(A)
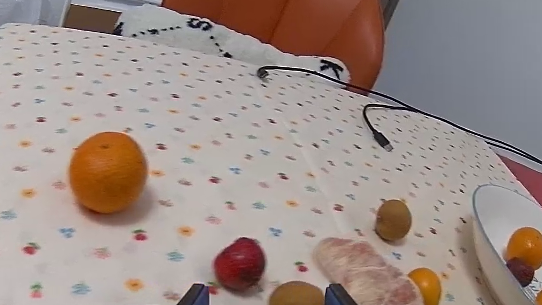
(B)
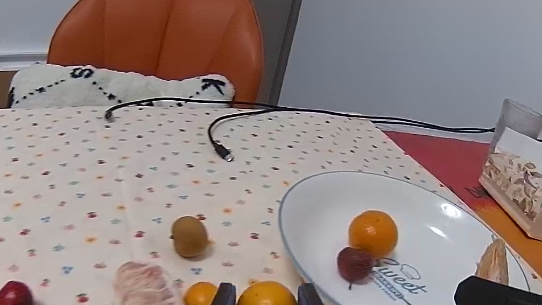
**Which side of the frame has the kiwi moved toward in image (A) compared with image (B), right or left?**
Right.

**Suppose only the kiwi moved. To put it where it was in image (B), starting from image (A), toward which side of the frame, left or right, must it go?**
Left.

